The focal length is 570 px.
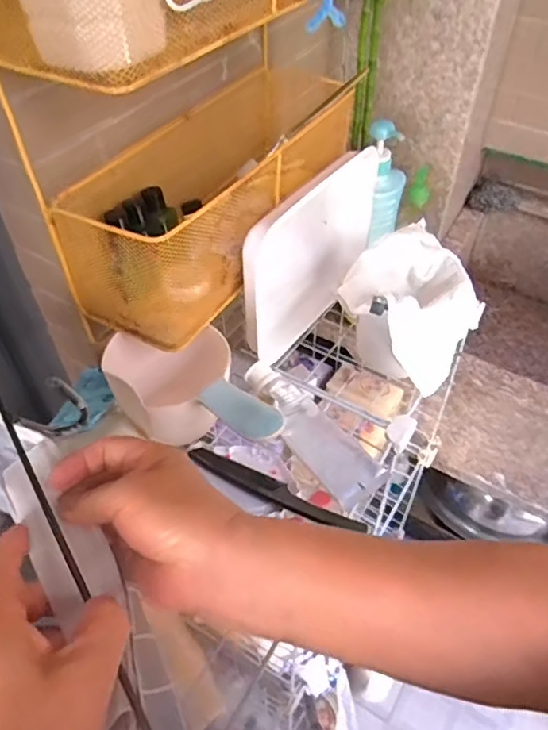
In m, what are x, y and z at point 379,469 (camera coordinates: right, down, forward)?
(0.099, 0.098, 0.533)

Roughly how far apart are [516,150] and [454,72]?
0.268 metres

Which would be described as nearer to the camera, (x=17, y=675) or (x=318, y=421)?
(x=17, y=675)

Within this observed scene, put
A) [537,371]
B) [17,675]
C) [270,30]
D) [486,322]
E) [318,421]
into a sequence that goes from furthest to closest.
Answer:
1. [486,322]
2. [537,371]
3. [270,30]
4. [318,421]
5. [17,675]

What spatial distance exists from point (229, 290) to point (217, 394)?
0.388ft

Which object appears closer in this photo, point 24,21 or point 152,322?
point 24,21

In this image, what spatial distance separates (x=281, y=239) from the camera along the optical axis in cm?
55.5

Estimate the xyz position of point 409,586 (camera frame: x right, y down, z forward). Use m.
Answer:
(0.066, 0.109, 0.279)

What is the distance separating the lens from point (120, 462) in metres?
0.346

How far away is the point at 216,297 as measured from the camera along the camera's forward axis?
53.0 cm

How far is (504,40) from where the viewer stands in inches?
31.34

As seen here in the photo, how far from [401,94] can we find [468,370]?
1.304ft

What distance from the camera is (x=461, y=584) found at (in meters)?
0.278

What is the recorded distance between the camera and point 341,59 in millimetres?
795

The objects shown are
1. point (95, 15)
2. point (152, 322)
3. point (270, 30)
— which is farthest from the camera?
point (270, 30)

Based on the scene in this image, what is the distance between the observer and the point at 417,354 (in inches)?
21.00

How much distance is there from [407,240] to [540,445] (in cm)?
39.5

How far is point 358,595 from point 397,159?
0.741 meters

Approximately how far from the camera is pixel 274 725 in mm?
852

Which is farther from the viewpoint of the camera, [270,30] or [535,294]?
[535,294]

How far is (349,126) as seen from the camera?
804mm

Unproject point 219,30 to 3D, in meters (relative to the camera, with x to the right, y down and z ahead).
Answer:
(-0.038, -0.232, 0.394)

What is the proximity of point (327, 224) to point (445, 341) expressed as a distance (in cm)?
19.5
